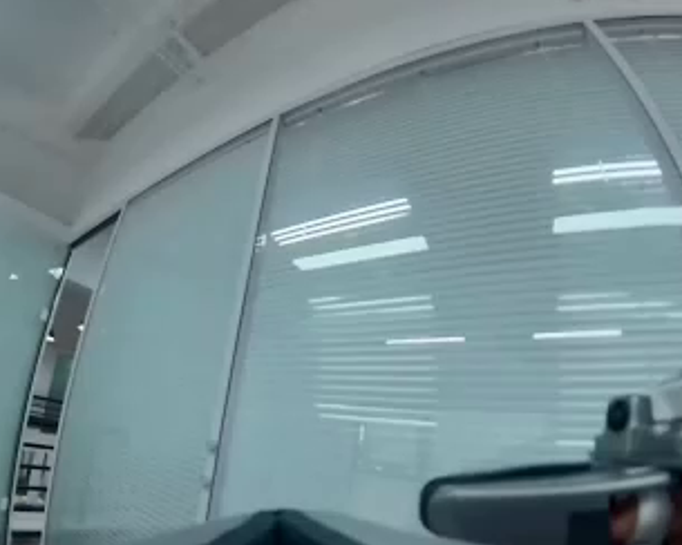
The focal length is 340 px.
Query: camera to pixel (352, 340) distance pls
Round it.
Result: ~30 inches
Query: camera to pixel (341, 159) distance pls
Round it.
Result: ~41 inches
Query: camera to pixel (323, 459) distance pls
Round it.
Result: ~25 inches
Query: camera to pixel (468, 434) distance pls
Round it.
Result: ~22 inches
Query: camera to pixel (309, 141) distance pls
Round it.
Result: ~45 inches
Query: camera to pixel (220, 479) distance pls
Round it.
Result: ~28 inches
